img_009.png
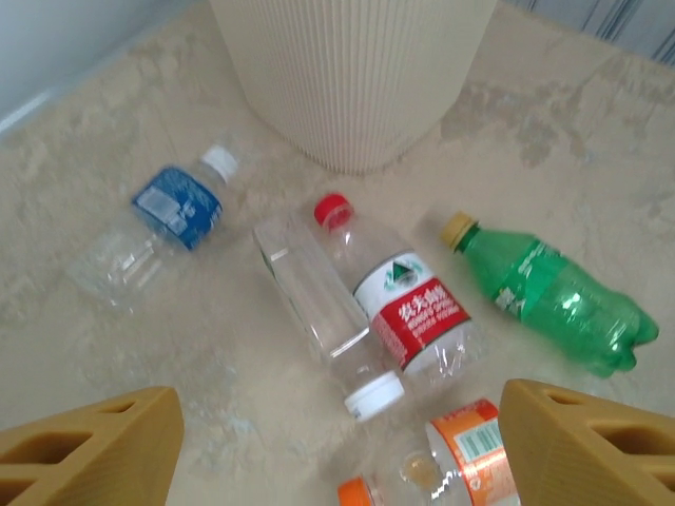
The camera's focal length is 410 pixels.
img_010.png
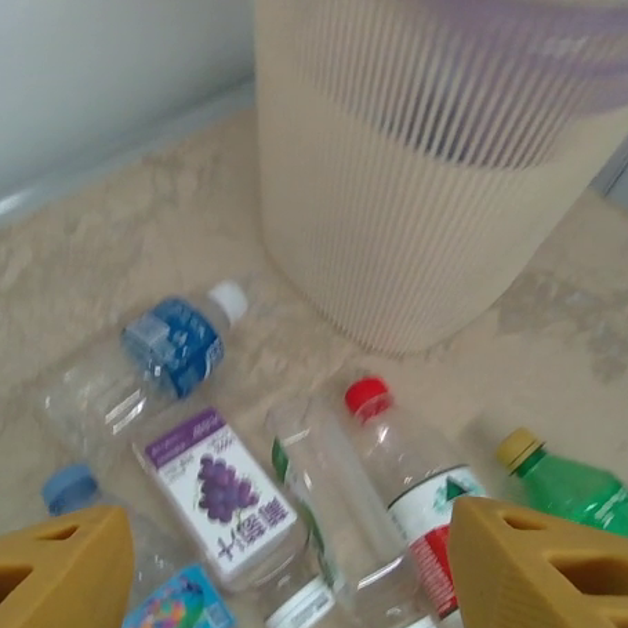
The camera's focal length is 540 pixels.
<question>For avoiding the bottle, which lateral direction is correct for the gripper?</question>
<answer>Left</answer>
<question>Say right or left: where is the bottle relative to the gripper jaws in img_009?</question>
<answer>Right</answer>
